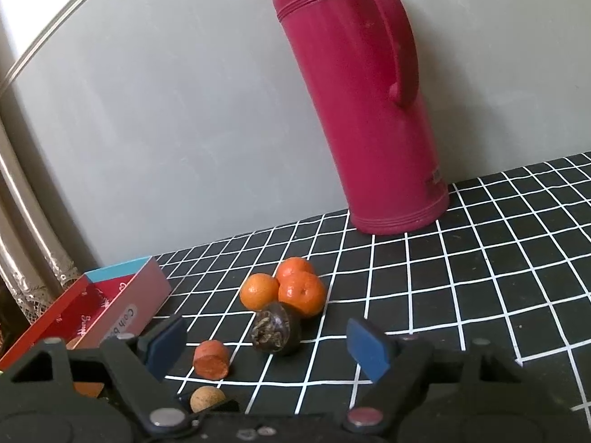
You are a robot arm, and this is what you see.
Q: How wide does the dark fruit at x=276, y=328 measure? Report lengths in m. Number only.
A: 0.042
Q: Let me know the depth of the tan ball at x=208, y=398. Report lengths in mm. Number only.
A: 215
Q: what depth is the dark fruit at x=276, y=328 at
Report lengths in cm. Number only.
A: 26.3
